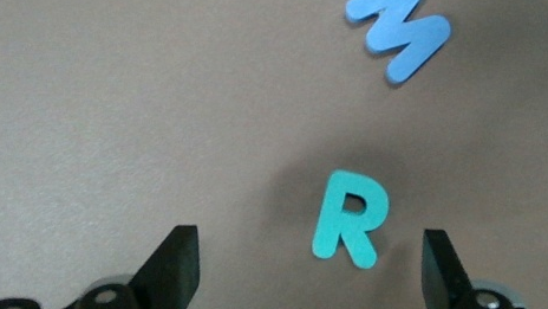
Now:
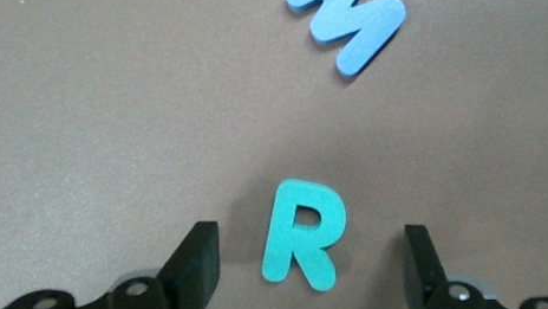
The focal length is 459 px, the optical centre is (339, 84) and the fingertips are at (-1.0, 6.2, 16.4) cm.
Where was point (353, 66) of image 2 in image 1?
[402, 75]
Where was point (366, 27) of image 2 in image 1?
[415, 41]
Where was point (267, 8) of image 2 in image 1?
[328, 18]
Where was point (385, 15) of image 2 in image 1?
[432, 32]
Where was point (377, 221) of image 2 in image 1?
[413, 212]
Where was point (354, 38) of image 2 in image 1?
[404, 50]
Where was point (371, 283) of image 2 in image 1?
[404, 266]
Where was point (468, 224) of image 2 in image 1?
[491, 219]
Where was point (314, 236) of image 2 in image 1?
[360, 221]
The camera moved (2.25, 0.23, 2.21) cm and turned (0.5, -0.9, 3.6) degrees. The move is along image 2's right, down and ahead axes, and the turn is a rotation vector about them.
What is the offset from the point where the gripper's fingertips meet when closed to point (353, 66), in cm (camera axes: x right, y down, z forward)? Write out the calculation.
Same point in image 1: (402, 75)
Lens distortion: small
Without the rotation = (402, 75) rotated by (-0.5, 0.9, -3.6) degrees = (409, 75)
Parallax in x = 409 - 353 = 56 px
Pixels from centre = 409 - 339 = 70 px
Depth = (focal length × move right - pixels from centre × move ahead) / parallax = (459 × 2.25 - 70 × 2.21) / 56 = (1032.75 - 154.7) / 56 = 878.05 / 56 = 15.7 cm
Right of the camera = (x - centre x) × depth / focal length = (353 - 339) × 15.7 / 459 = 0.5 cm
Down from the camera = (y - centre y) × depth / focal length = (66 - 84) × 15.7 / 459 = -0.6 cm
From the fingertips = (right, down, depth) - fingertips = (0.5, -0.6, 15.7) - (-1.0, 6.2, 16.4) = (1.5, -6.8, -0.7) cm
Between the fingers? no
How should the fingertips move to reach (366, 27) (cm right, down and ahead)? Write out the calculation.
Same point in image 1: (415, 41)
Lens distortion: small
Without the rotation = (415, 41) rotated by (-0.5, 0.9, -3.6) degrees = (420, 40)
Parallax in x = 420 - 366 = 54 px
Pixels from centre = 420 - 339 = 81 px
Depth = (focal length × move right - pixels from centre × move ahead) / parallax = (459 × 2.25 - 81 × 2.21) / 54 = (1032.75 - 179.01) / 54 = 853.74 / 54 = 15.8 cm
Right of the camera = (x - centre x) × depth / focal length = (366 - 339) × 15.8 / 459 = 0.9 cm
Down from the camera = (y - centre y) × depth / focal length = (27 - 84) × 15.8 / 459 = -2.0 cm
From the fingertips = (right, down, depth) - fingertips = (0.9, -2.0, 15.8) - (-1.0, 6.2, 16.4) = (1.9, -8.2, -0.6) cm
Between the fingers? no
